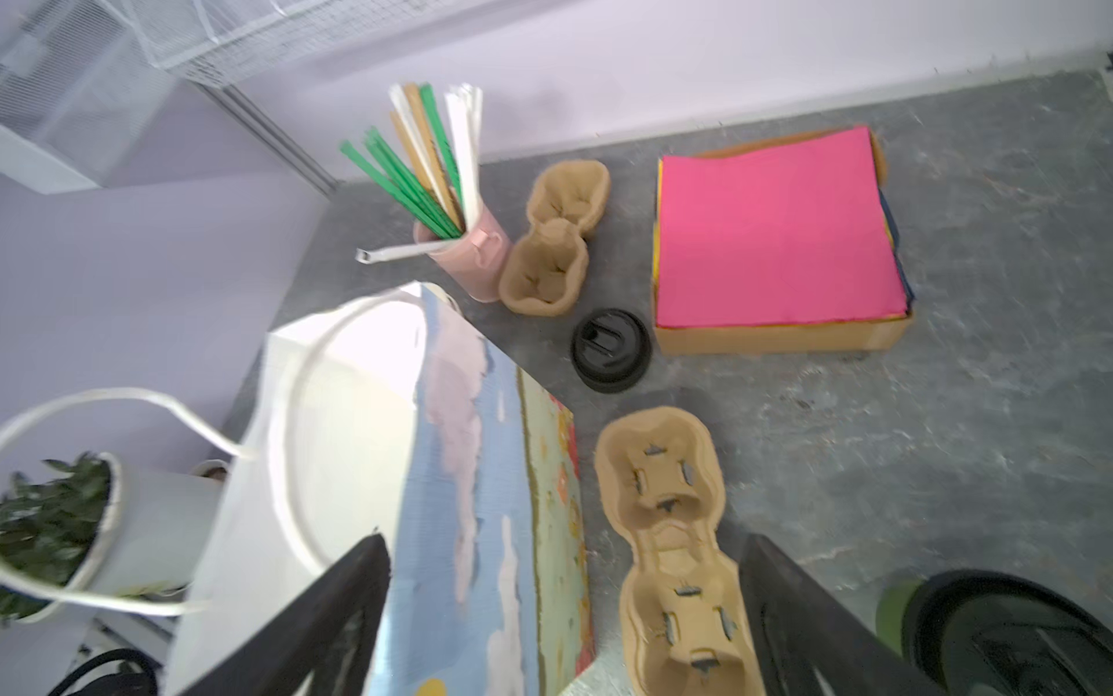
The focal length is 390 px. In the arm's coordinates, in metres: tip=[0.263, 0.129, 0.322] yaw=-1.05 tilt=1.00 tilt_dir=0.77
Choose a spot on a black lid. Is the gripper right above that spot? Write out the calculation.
Black lid: pixel (612, 349)
Going straight down, the gripper lands at: (677, 556)
Gap right in the picture ≈ -0.042 m
Gap up in the picture ≈ 0.186 m
Picture right, in the arm's axes = (cos(yaw), sin(yaw)) = (cos(-1.05), sin(-1.05)) = (0.498, -0.867)
Picture up, in the arm's axes = (-sin(yaw), cos(yaw)) = (0.867, 0.498)
Move = gap right * picture right + gap up * picture up = -0.042 * (0.498, -0.867) + 0.186 * (0.867, 0.498) = (0.140, 0.129) m
Goal = tip + move = (0.263, 0.129) + (0.140, 0.129) = (0.403, 0.258) m
Distance to move = sqrt(0.140^2 + 0.129^2) = 0.190 m
Lined up (within 0.02 m)? 0.190 >= 0.02, so no
